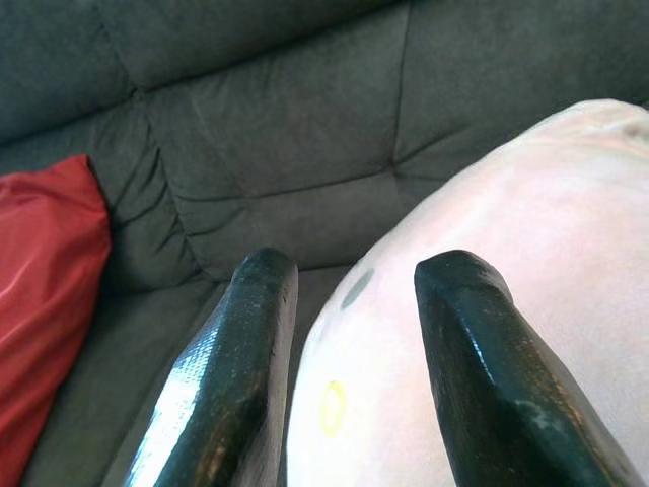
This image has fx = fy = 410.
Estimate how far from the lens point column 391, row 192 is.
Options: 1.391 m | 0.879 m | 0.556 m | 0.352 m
0.556 m

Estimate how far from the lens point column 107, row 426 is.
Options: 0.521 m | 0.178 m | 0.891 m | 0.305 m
0.521 m

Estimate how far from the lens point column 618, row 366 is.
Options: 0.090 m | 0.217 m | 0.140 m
0.140 m

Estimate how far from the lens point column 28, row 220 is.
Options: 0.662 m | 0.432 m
0.662 m

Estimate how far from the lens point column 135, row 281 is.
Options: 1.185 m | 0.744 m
0.744 m

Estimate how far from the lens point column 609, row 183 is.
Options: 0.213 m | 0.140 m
0.213 m

